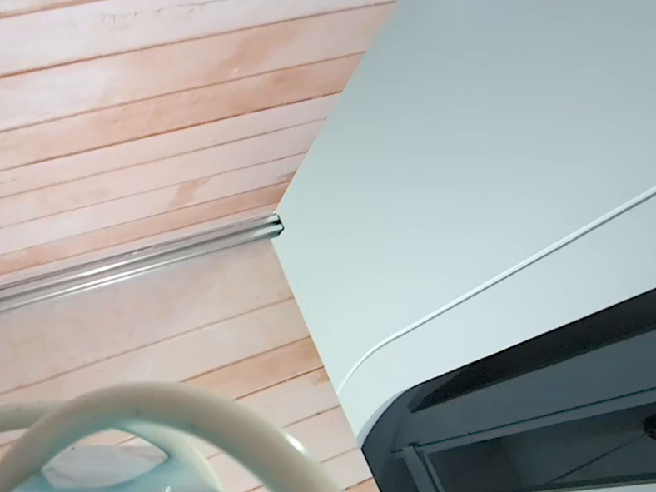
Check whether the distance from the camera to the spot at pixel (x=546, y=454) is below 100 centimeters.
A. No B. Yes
A.
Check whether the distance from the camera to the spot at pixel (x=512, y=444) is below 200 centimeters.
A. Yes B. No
B.
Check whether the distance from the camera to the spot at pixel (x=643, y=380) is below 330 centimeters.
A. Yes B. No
A.
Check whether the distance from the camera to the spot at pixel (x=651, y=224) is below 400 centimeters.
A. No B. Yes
B.
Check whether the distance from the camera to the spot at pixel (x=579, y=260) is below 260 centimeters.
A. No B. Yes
B.
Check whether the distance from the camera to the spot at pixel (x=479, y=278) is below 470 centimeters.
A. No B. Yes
B.
